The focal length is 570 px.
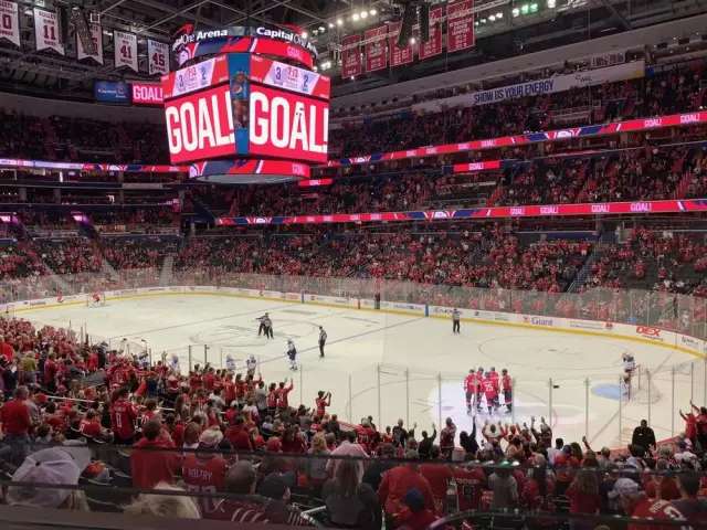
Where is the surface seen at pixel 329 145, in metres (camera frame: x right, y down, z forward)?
(-2.05, -10.37, 49.38)

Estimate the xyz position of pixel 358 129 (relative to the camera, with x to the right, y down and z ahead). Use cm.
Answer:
(42, -1151, 4856)

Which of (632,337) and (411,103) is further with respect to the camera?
(411,103)

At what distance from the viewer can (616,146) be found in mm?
33375

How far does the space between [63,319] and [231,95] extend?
19256 millimetres

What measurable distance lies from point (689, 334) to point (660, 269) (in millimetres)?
6210

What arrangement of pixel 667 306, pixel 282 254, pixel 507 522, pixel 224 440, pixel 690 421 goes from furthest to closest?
pixel 282 254, pixel 667 306, pixel 690 421, pixel 224 440, pixel 507 522

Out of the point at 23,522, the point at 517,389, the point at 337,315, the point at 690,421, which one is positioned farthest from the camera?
the point at 337,315

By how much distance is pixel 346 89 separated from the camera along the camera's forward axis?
4797cm

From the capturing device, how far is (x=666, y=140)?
31.4 m

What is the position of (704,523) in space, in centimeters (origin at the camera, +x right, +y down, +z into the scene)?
(138, 102, 224)

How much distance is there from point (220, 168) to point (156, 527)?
15728mm

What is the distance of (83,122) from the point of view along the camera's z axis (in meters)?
52.6

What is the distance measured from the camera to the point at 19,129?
156ft

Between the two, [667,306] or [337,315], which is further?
[337,315]

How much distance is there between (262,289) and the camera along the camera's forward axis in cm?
3684

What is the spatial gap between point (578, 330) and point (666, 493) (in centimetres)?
2047

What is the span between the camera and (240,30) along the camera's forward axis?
54.3 ft

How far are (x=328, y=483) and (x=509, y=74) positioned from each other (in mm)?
39809

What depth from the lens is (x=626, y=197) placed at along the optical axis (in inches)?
1157

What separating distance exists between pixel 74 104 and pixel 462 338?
45220 mm

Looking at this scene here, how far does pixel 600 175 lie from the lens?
32500mm
